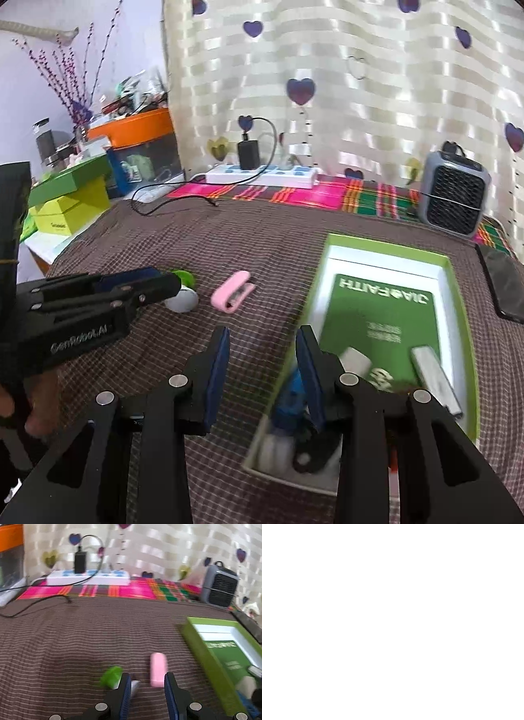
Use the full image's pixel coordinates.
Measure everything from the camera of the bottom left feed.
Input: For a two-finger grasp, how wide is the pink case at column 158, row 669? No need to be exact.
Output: 22 mm
